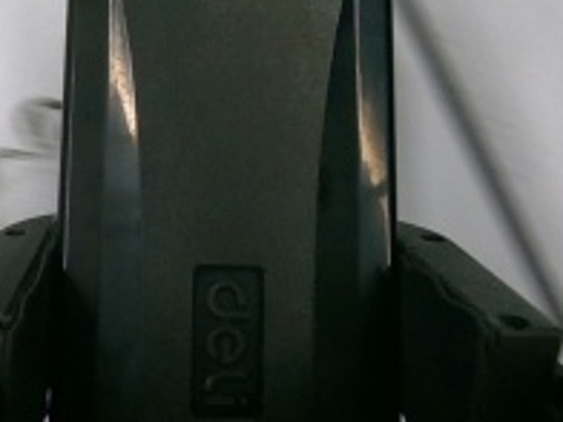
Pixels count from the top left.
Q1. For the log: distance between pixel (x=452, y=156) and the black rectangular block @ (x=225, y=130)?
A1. Somewhere around 6.6 centimeters.

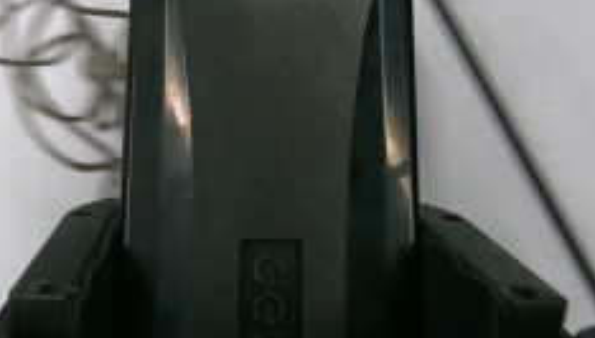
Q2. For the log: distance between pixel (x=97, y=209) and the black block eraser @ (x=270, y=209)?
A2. Somewhere around 2.8 centimeters.

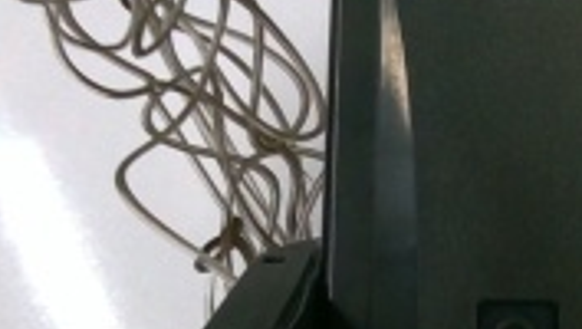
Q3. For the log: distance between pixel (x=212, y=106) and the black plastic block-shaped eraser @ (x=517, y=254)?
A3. Somewhere around 8.4 centimeters.

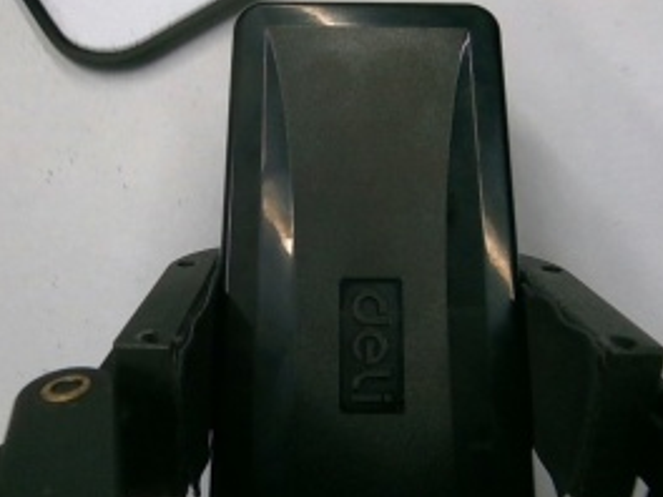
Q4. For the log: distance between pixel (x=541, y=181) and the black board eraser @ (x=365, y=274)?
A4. Somewhere around 6.9 centimeters.

